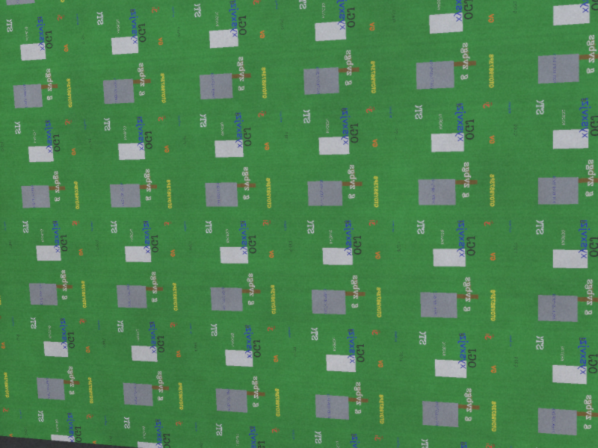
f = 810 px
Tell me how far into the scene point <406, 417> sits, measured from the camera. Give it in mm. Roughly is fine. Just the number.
420
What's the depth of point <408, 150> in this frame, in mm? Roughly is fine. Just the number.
401
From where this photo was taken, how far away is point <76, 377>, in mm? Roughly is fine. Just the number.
472
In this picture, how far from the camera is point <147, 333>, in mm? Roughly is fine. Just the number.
455
